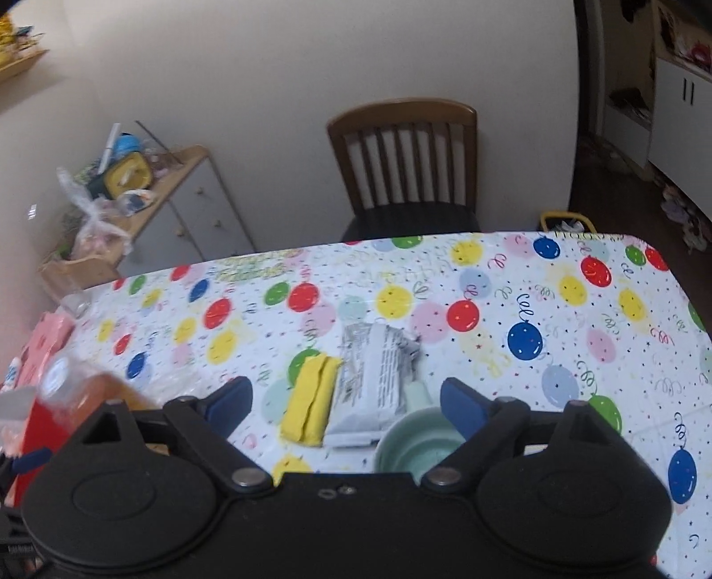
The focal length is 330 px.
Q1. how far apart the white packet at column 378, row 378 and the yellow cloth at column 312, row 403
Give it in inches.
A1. 2.9

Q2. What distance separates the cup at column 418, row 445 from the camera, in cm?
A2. 23.9

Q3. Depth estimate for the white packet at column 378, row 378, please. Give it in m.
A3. 0.269

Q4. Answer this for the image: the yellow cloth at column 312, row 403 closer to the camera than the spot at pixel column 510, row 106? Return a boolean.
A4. True

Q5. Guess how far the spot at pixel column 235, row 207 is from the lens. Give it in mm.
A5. 1192

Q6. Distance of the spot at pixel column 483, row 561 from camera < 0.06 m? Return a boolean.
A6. True

